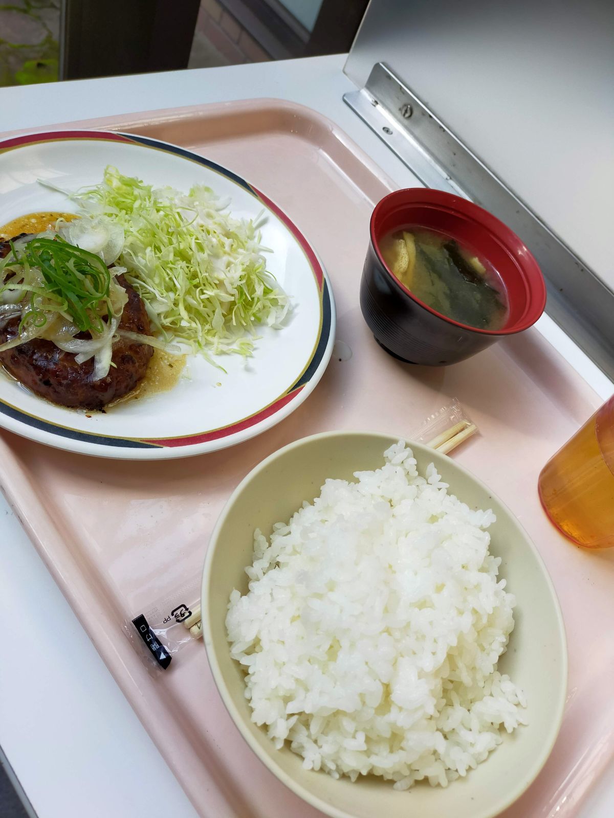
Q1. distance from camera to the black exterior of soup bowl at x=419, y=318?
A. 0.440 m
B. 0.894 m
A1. A.

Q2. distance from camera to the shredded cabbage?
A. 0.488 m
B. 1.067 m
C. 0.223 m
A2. A.

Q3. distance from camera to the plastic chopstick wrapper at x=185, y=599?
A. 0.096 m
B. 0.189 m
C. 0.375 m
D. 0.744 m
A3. C.

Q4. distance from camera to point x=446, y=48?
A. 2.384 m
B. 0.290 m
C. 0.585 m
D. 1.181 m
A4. C.

